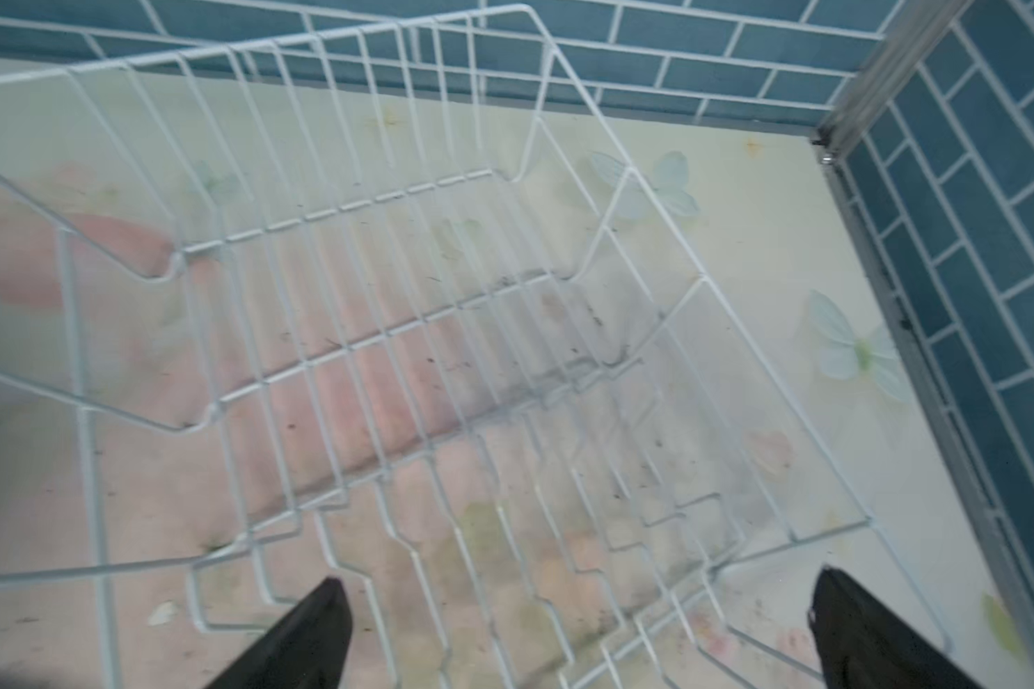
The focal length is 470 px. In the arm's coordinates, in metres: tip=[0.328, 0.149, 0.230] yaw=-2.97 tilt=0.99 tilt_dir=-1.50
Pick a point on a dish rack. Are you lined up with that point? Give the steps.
Dish rack: pixel (441, 390)
Going straight down, the gripper lands at: (515, 610)
Error right in the image ≈ -0.059 m
Error up in the image ≈ 0.128 m
Image right, in the arm's axes = (cos(yaw), sin(yaw)) = (cos(-2.97), sin(-2.97)) = (-0.985, -0.171)
Image up, in the arm's axes = (-sin(yaw), cos(yaw)) = (0.171, -0.985)
Move = error right × image right + error up × image up = -0.059 × (-0.985, -0.171) + 0.128 × (0.171, -0.985) = (0.080, -0.116) m
Goal = tip + move = (0.328, 0.149) + (0.080, -0.116) = (0.408, 0.033) m
Distance to move = √(0.080² + (-0.116)²) = 0.141 m
Lined up (within 0.02 m)? 0.141 ≥ 0.02, so no
